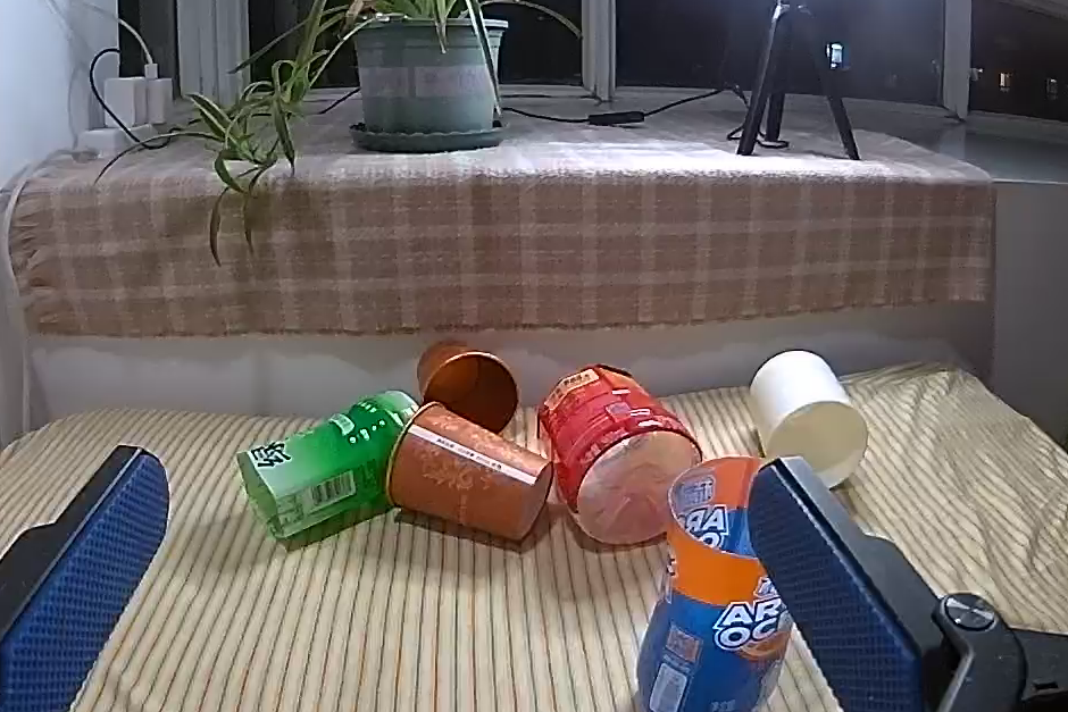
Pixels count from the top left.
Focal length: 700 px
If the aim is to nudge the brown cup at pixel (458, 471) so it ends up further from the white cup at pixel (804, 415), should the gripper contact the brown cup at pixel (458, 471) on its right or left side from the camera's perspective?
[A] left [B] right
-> B
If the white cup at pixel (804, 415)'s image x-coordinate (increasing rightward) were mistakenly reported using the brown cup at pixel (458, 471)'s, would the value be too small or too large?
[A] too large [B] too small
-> B
